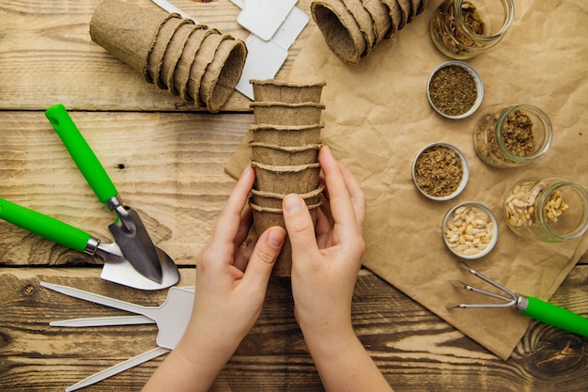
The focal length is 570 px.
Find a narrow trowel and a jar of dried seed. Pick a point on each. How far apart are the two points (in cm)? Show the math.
Narrow trowel: pixel (111, 198), depth ≈ 59.0 cm
Jar of dried seed: pixel (547, 209), depth ≈ 59.3 cm
Gap across the image ≈ 45.4 cm
Depth gap = 59.3 − 59.0 = 0.3 cm
Distance = √(gap across the image² + depth gap²) = √(45.4² + 0.3²) = 45.4 cm
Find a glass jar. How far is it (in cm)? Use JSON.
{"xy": [512, 135], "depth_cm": 58.8}
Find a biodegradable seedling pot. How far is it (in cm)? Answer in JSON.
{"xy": [286, 91], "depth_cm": 50.4}
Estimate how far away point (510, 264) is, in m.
0.61
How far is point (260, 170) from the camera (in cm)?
52.1
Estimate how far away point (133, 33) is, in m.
0.56
